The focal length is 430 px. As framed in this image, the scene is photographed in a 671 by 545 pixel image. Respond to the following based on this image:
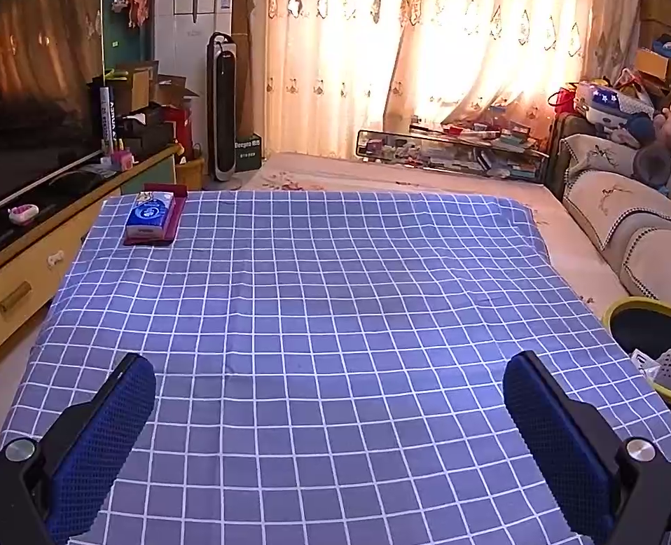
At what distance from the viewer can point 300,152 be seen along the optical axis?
3.02 meters

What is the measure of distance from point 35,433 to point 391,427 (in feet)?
0.93

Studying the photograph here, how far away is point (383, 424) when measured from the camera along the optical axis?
32.4 centimetres

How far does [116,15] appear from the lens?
75.23 inches

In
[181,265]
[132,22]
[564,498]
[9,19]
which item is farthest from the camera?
[132,22]

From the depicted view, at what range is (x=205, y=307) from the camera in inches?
16.89

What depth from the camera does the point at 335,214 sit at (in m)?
0.62

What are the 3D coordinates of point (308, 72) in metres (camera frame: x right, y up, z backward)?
(-0.183, 1.386, -2.772)

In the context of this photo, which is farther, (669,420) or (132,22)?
(132,22)

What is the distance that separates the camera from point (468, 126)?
2.74 metres

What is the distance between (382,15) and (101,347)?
9.402 feet

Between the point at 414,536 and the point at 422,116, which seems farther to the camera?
the point at 422,116

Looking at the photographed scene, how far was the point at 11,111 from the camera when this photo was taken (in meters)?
1.27

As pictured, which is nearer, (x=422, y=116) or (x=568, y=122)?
(x=568, y=122)

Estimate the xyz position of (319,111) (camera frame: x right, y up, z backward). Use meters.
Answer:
(-0.113, 1.132, -2.887)

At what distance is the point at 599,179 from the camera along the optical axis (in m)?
1.84

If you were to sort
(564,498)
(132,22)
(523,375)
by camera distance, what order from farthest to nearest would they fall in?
(132,22) → (523,375) → (564,498)

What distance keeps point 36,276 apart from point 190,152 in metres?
1.37

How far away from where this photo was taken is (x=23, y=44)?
47.54 inches

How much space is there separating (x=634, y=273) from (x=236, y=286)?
5.091 feet

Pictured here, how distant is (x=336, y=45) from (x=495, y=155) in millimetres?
1303

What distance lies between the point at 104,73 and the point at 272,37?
1.33m

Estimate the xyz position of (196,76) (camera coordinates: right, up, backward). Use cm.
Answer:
(-86.7, 121.6, -239.3)
